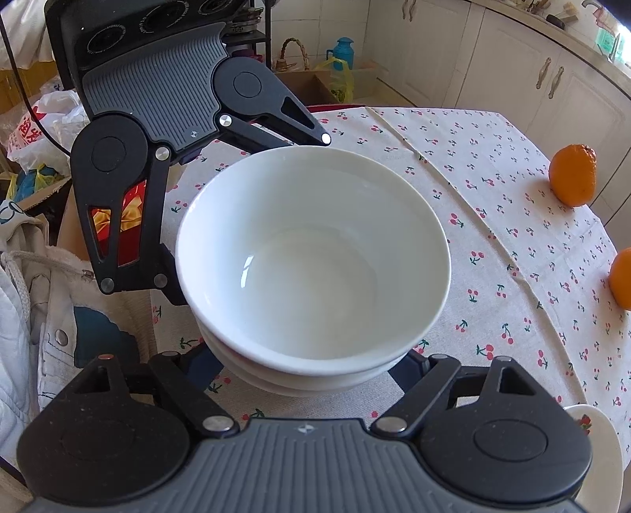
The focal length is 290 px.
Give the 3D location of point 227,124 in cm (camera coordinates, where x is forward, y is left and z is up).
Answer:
(14.1, 4.2, 7.9)

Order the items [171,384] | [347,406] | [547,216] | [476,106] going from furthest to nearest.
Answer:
[476,106] → [547,216] → [347,406] → [171,384]

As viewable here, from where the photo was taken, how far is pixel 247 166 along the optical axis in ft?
0.397

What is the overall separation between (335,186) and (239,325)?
0.252 feet

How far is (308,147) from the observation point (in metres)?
0.126

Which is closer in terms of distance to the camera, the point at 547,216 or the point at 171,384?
the point at 171,384

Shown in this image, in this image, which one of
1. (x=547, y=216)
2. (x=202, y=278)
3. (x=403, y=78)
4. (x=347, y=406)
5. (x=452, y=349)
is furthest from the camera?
(x=403, y=78)

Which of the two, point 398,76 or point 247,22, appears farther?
point 398,76

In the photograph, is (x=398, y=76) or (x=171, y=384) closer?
(x=171, y=384)

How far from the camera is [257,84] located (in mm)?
147

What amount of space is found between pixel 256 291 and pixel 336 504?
106 mm

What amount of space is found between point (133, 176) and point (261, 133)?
75 millimetres

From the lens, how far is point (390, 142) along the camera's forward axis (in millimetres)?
308

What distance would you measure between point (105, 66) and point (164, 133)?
5.2cm

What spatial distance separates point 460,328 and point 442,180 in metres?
0.165

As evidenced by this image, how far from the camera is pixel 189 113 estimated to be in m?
0.130

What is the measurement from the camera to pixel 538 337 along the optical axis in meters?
0.188

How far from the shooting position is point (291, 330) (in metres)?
0.126

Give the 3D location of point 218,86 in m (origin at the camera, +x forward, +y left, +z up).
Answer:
(0.135, 0.048, 0.102)

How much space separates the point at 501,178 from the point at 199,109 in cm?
34.8

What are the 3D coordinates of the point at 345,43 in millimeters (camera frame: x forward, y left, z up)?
(1272, -222, 1264)

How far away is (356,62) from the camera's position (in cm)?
148.3

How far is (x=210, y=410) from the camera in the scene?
0.061 m
